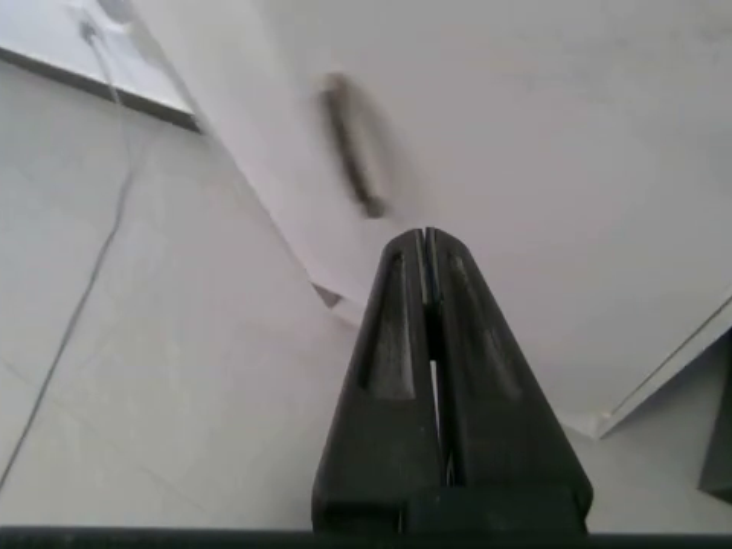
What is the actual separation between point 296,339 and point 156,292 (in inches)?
15.65

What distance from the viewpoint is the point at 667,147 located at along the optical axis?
0.824 ft

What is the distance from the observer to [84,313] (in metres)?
1.253

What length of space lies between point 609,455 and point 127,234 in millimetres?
1216

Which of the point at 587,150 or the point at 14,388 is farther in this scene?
the point at 14,388

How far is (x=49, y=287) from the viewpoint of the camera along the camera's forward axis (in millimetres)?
1313

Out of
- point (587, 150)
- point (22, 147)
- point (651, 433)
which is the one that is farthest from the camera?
point (22, 147)

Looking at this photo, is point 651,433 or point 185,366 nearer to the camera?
point 651,433

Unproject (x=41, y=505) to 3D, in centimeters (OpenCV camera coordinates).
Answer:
(-69.2, 49.4, 109.1)

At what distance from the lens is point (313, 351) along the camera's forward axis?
3.409 ft

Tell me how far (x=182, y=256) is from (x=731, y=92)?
47.17 inches

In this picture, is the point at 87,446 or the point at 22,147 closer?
the point at 87,446

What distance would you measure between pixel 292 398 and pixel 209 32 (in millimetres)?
791

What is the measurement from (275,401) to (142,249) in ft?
1.844

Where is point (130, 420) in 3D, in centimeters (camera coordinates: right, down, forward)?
(-51.6, 31.9, 111.3)

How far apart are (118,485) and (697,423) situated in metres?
1.125

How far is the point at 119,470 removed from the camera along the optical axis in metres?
1.075

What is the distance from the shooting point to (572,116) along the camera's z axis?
10.35 inches

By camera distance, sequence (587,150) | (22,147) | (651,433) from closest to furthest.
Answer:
(587,150) → (651,433) → (22,147)

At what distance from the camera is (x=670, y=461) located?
2.646ft

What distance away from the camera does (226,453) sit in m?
1.021

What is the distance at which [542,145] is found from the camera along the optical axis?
0.290 metres

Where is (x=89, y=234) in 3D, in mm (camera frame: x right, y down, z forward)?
(-738, -109, 1356)
